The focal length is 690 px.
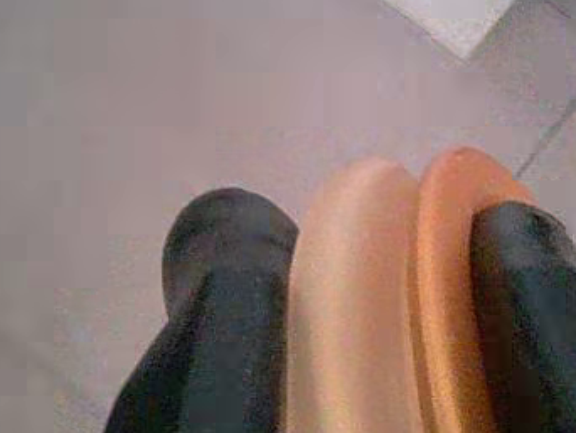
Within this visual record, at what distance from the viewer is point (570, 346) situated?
0.065 meters

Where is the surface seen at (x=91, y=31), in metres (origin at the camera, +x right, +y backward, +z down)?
(-0.203, -0.714, -0.193)

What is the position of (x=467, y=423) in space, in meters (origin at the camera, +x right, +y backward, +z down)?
(0.018, -0.069, 0.021)

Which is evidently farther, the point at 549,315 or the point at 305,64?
the point at 305,64

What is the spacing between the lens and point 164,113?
2.303 feet

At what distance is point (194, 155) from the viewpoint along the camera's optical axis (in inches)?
27.49

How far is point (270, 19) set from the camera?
2.210ft

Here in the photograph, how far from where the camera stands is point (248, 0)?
67.7cm

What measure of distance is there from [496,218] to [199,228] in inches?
1.61

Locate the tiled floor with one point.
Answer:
(37,58)

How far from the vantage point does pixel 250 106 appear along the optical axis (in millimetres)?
683

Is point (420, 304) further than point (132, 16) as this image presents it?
No

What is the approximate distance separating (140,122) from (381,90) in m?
0.248

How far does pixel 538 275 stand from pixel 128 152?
67.2cm

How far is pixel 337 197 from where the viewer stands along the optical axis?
0.096 metres

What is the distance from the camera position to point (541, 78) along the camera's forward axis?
2.069 ft

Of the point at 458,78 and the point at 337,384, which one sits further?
the point at 458,78

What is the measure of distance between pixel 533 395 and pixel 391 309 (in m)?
0.020
